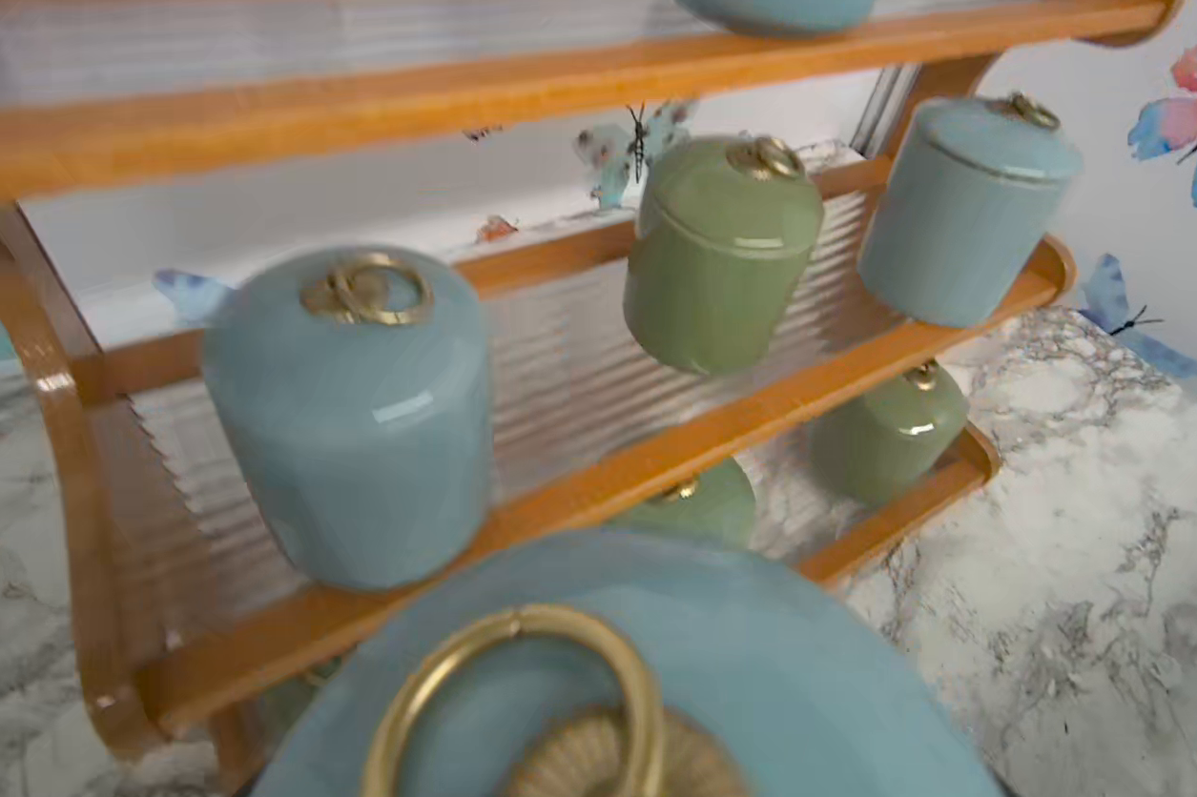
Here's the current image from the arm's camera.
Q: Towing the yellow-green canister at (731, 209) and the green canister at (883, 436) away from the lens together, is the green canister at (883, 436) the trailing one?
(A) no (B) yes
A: (A) no
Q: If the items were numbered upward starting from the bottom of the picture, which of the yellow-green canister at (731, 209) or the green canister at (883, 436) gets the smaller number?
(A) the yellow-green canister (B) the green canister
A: (B) the green canister
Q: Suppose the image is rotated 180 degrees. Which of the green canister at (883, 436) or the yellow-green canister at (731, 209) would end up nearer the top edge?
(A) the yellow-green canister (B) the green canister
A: (B) the green canister
